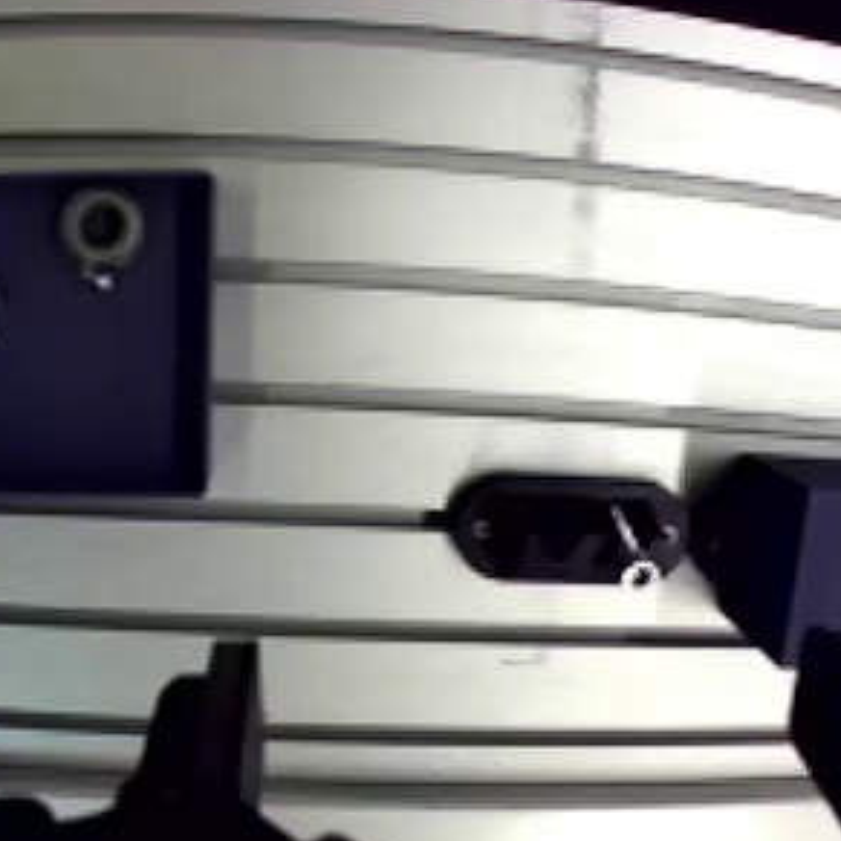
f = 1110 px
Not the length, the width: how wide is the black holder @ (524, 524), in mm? 45 mm
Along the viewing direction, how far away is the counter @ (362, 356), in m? 0.448 m
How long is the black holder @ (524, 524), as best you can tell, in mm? 107 mm
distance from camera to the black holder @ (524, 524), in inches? 17.8 in
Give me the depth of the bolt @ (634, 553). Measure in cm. 45.1 cm
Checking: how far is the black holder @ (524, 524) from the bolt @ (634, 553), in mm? 48 mm
